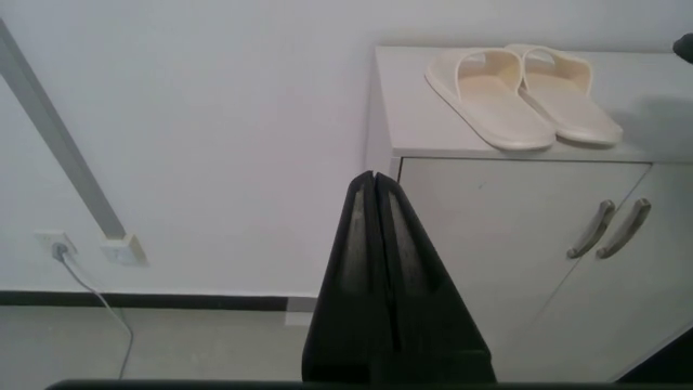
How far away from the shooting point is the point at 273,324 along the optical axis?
3.500ft

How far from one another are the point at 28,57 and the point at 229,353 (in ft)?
2.661

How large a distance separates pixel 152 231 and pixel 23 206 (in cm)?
27.9

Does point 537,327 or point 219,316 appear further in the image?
point 219,316

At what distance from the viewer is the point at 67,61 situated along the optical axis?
0.603m

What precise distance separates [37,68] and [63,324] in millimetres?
775

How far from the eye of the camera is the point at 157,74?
61.9cm

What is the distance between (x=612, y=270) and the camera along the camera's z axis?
498mm

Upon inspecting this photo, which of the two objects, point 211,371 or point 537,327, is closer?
point 537,327

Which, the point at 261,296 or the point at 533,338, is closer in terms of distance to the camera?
the point at 533,338

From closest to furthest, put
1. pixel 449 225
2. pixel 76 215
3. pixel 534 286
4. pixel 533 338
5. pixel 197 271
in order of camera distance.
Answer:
pixel 449 225
pixel 534 286
pixel 533 338
pixel 76 215
pixel 197 271

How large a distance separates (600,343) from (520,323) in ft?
0.659

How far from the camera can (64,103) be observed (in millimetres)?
652

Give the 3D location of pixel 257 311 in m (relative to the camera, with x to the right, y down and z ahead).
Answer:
(-0.257, 0.337, 1.090)

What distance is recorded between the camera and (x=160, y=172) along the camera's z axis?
0.756 m

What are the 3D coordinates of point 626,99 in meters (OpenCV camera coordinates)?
(0.387, -0.139, 0.471)

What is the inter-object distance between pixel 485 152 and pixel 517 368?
56.7cm

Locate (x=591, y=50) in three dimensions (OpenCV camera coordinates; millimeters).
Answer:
(441, -265, 611)

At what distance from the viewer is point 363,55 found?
0.604m

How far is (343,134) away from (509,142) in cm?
39.3

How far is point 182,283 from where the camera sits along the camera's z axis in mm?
1011

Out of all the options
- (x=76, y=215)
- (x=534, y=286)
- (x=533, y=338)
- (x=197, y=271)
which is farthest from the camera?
(x=197, y=271)

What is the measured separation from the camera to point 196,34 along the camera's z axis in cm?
57.7
